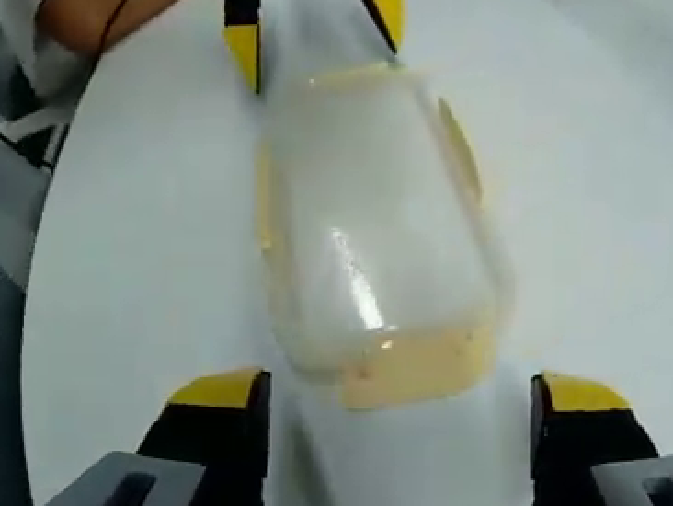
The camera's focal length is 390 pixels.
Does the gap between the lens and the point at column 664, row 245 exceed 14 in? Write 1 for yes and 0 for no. 0
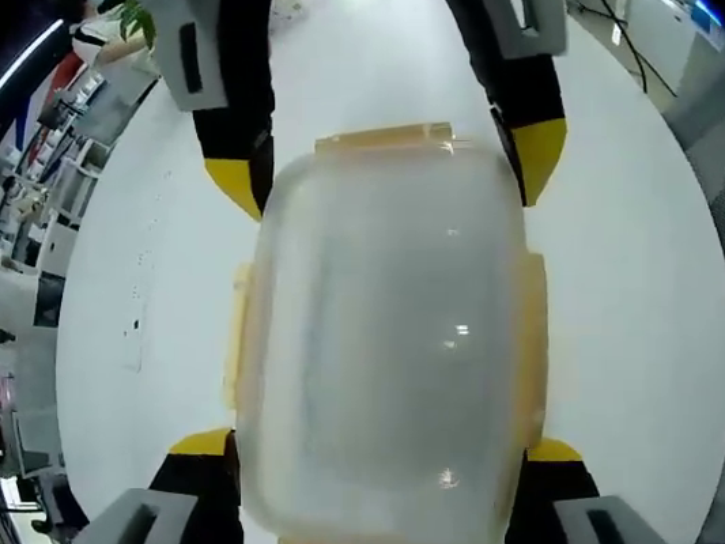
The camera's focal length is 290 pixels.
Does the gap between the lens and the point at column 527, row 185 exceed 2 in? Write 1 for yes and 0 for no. 1
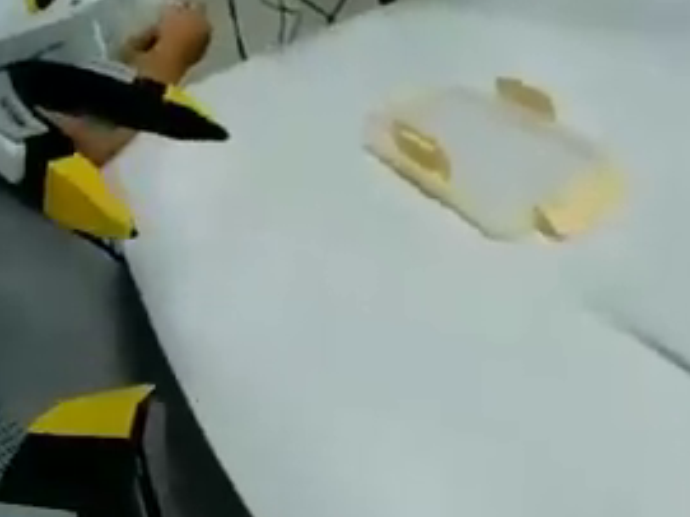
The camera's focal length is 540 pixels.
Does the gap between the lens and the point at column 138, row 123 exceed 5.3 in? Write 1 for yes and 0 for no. 1
